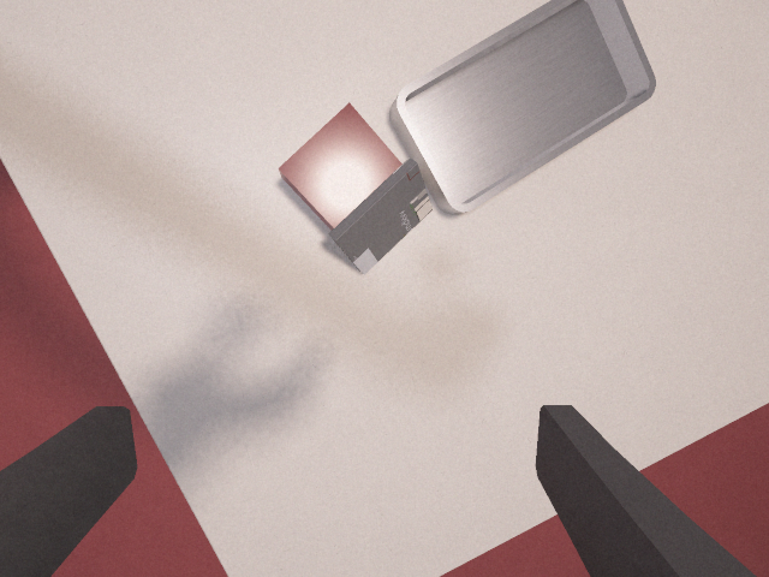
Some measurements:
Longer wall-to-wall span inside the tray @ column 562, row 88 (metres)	0.242
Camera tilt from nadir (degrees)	12
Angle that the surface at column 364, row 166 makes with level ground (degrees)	0
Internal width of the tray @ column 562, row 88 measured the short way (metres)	0.118
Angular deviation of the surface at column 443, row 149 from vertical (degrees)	90
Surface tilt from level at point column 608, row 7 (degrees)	90
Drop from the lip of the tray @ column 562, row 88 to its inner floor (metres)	0.032
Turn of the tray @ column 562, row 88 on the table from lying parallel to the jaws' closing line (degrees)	31
